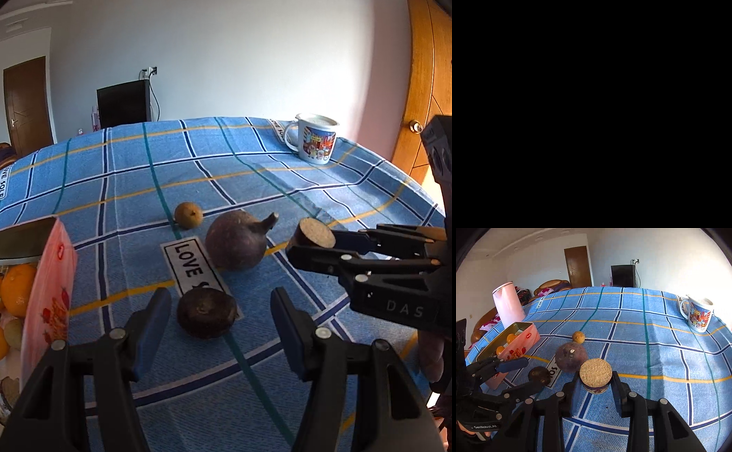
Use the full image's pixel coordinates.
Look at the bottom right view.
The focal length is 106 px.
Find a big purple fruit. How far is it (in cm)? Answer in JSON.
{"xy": [571, 357], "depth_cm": 14.0}
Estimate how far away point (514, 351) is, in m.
0.190
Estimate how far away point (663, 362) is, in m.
0.150
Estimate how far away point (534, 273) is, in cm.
278.6
